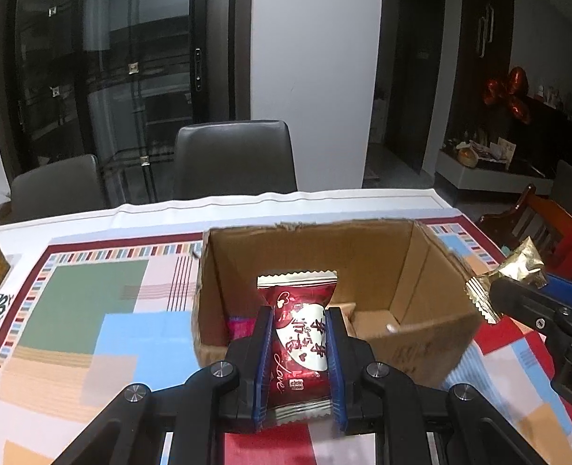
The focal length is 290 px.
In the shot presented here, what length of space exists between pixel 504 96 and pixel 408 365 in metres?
2.736

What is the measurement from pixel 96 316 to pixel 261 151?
2.180 feet

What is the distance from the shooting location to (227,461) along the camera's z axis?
0.211 meters

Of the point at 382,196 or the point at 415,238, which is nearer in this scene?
the point at 415,238

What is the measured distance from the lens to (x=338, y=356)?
80 mm

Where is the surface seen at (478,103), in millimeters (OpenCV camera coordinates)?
(1678, -1168, 1953)

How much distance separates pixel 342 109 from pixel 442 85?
5.168 ft

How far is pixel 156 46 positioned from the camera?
1.070 metres

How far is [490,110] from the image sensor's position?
1965mm

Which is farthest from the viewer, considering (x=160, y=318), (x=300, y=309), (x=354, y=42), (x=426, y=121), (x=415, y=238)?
(x=426, y=121)

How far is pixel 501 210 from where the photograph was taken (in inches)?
80.68

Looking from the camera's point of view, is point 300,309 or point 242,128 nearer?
point 300,309

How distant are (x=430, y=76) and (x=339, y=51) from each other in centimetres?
176.4

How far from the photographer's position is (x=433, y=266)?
273mm

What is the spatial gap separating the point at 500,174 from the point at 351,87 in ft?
5.590

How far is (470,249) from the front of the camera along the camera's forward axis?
49.6 cm

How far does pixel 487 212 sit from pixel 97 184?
8.456 feet

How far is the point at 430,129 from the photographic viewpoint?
7.886ft

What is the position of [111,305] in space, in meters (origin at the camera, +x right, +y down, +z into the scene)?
(-0.267, 0.107, 0.372)

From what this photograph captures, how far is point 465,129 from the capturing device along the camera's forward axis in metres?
2.113

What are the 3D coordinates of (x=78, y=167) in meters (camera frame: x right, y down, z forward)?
(-0.588, -0.188, 0.648)

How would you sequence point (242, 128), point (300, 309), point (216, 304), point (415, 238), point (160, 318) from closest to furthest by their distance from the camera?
point (300, 309), point (216, 304), point (415, 238), point (160, 318), point (242, 128)

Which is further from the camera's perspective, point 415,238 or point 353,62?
point 353,62
